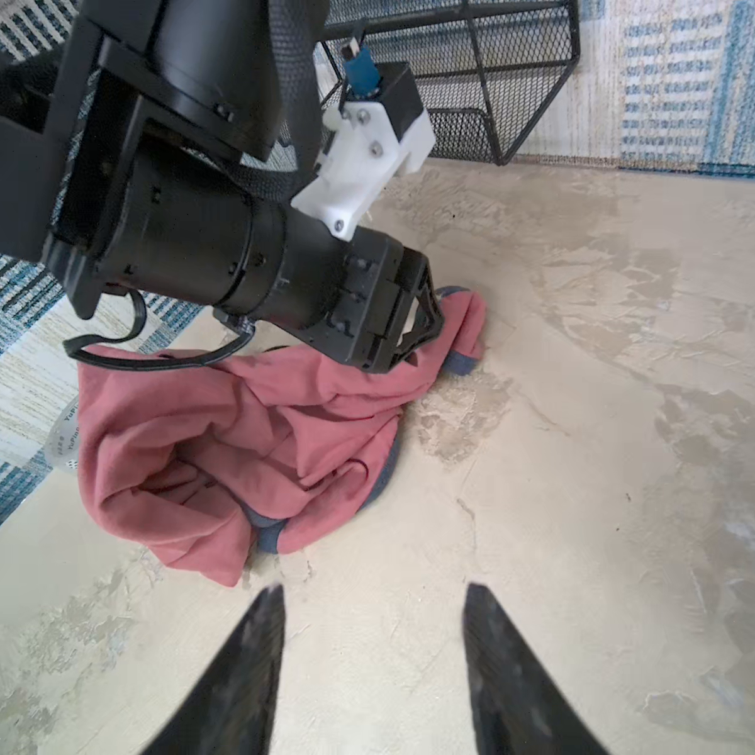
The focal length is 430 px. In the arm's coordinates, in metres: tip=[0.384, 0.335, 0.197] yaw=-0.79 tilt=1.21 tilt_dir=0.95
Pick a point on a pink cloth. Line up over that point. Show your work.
Pink cloth: at (269, 431)
Spot straight below the gripper: (509, 693)
Gap right in the picture ≈ -0.133 m
Gap up in the picture ≈ 0.150 m
Picture right, in the arm's axes = (cos(yaw), sin(yaw)) = (cos(-0.79), sin(-0.79)) = (0.704, -0.710)
Picture up, in the arm's axes = (-sin(yaw), cos(yaw)) = (0.710, 0.704)
Move = gap right * picture right + gap up * picture up = -0.133 * (0.704, -0.710) + 0.150 * (0.710, 0.704) = (0.013, 0.200) m
Goal = tip + move = (0.384, 0.335) + (0.013, 0.200) = (0.397, 0.535) m
Distance to move = sqrt(0.013^2 + 0.200^2) = 0.200 m
Already lined up (within 0.02 m)? 0.200 >= 0.02, so no
